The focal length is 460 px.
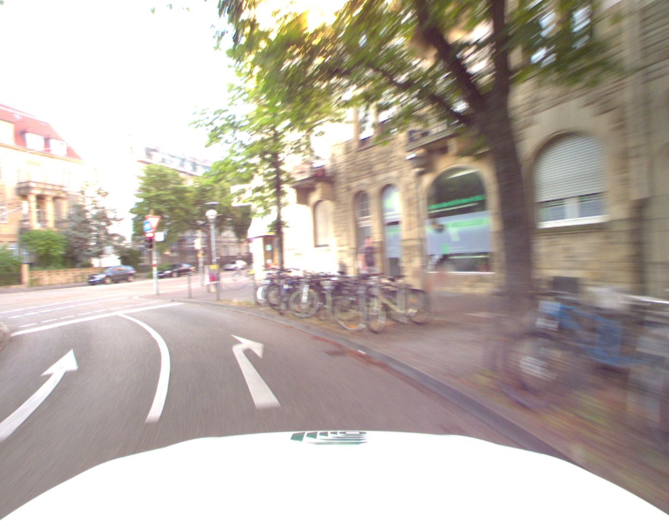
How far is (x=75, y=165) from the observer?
52.7 metres

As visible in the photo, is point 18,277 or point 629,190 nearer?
point 629,190

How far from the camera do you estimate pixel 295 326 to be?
10480mm

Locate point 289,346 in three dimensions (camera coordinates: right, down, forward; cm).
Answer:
(-81, 143, 823)

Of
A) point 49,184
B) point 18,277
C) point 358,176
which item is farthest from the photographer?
point 49,184

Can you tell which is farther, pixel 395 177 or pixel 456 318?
pixel 395 177

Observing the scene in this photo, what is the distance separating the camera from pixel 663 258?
8412mm

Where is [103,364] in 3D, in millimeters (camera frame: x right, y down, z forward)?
(-3709, 1586, 7341)

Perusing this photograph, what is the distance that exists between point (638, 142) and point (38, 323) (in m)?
15.7

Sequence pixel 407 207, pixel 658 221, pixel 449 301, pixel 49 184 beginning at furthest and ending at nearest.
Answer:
1. pixel 49 184
2. pixel 407 207
3. pixel 449 301
4. pixel 658 221

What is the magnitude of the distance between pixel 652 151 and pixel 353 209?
1107 cm

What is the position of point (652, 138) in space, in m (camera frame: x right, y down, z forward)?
(5.66, -2.22, 8.42)

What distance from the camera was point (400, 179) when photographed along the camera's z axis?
15865 mm

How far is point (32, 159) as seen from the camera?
1864 inches

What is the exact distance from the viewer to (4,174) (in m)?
44.1

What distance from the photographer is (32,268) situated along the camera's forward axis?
146ft

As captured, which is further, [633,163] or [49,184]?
[49,184]

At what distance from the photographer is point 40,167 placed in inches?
1902

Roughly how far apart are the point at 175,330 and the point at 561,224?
30.0 ft

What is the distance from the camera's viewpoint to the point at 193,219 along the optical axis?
59.4 m

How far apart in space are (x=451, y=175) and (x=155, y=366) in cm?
1059

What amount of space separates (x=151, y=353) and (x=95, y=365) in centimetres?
91

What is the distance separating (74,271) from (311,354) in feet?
147
